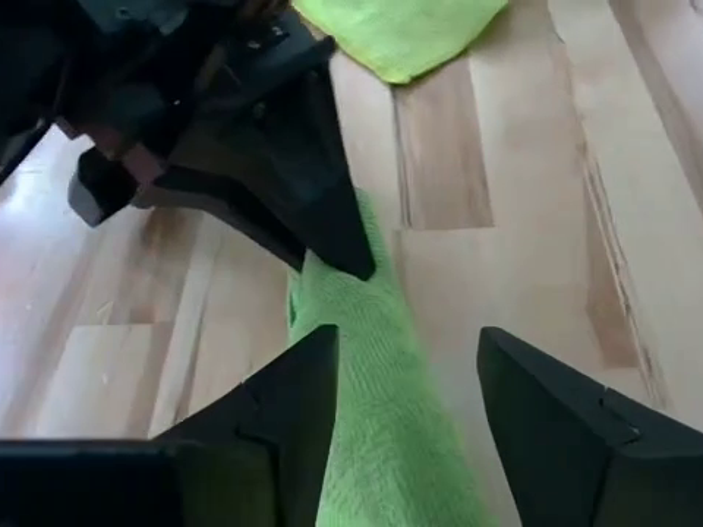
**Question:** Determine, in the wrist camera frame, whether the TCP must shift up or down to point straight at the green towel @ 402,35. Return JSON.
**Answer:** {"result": "up"}

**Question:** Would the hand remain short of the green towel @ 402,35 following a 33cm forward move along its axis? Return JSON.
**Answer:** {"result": false}

